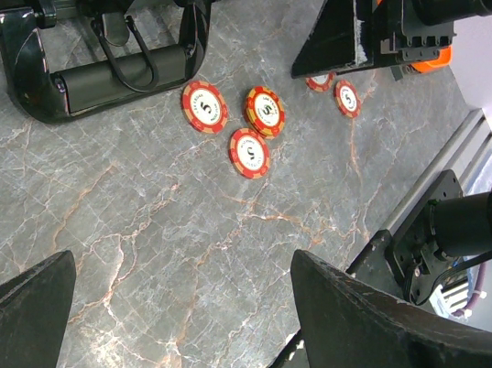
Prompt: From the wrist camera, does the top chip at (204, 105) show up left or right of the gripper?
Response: right

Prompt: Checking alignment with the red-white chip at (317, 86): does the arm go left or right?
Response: right

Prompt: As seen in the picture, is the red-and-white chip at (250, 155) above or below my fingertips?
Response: above

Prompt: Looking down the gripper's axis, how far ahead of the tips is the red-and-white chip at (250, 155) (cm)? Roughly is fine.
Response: 14cm

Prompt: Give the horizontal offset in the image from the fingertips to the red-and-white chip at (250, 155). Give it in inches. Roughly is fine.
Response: 2in right

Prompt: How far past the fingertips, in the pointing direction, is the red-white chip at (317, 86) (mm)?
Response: 243mm

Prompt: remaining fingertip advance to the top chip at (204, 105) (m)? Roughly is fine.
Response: 0.16m

